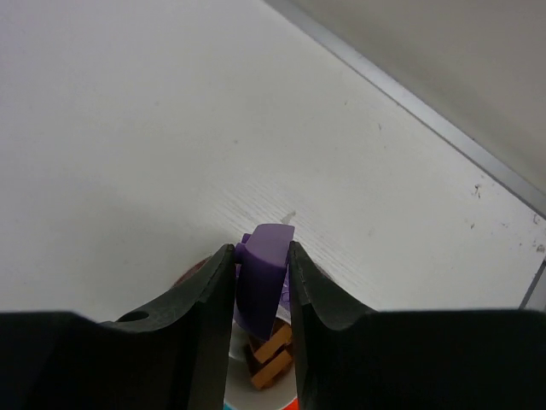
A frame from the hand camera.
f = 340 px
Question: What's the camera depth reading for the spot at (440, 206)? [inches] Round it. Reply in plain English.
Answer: Close to 14 inches.

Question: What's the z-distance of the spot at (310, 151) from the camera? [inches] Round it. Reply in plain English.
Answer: 14 inches from the camera.

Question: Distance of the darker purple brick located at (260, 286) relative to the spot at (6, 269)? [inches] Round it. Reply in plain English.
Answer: Approximately 11 inches.

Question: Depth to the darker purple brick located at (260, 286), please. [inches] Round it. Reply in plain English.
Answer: Around 5 inches.

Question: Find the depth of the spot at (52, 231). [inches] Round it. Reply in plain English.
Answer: About 12 inches.

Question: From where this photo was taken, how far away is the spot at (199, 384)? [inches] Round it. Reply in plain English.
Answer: It's about 3 inches away.

